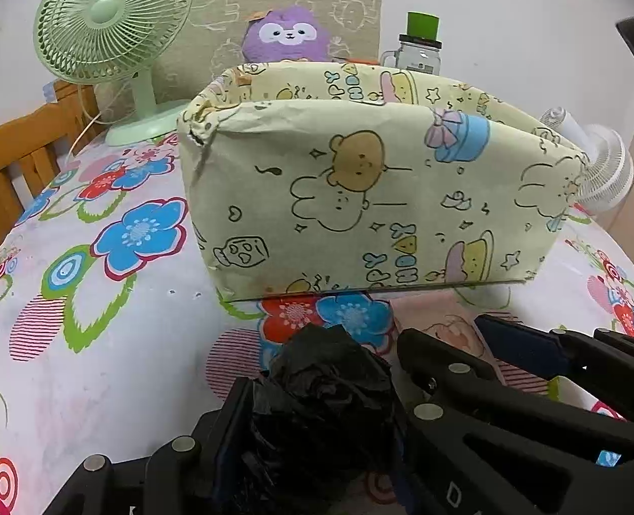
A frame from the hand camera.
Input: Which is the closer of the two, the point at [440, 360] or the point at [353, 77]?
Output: The point at [440, 360]
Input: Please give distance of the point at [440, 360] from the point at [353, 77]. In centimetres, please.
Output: About 21.4 centimeters
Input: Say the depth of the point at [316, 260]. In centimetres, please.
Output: About 13.9 centimeters
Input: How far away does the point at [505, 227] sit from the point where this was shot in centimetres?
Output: About 13.8 centimeters
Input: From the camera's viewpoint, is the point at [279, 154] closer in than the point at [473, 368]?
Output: No
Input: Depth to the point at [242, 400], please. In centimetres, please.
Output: About 9.0 centimeters
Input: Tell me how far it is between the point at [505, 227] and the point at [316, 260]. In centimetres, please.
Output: About 9.8 centimeters
